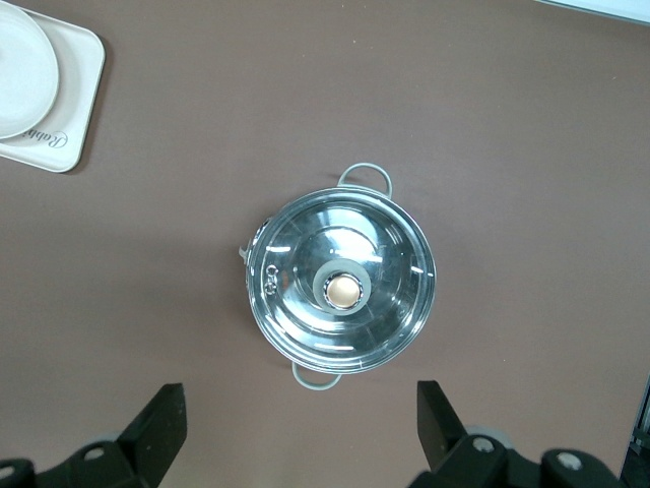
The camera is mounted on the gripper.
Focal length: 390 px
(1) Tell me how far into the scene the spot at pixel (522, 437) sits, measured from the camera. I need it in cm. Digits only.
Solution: 66.7
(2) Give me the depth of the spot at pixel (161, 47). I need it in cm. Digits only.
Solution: 59.8
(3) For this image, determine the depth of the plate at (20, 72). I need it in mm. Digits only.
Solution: 594
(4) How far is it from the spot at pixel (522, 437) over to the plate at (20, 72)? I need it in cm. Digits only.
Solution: 99.9
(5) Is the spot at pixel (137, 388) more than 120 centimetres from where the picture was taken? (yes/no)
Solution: No
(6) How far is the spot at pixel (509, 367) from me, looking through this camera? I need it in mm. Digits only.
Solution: 656
